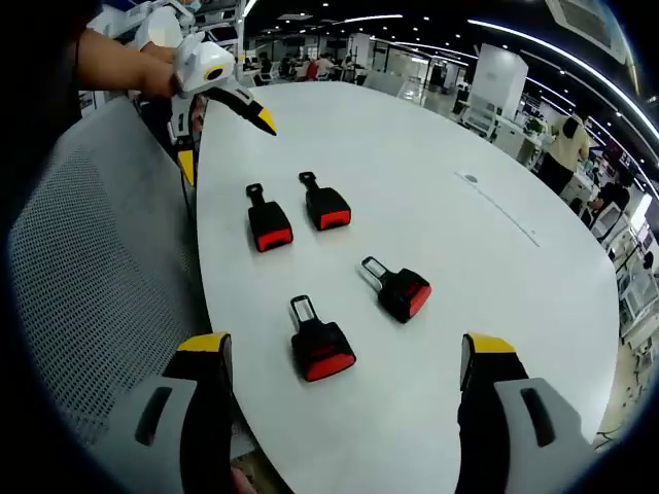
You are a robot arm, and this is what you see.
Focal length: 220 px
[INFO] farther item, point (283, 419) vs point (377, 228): point (377, 228)
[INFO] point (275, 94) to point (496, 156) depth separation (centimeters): 29.5
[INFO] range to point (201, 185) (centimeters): 36.6
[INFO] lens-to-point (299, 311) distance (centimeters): 22.8
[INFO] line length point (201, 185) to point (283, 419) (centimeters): 42.0
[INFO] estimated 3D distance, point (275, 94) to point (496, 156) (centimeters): 118.2
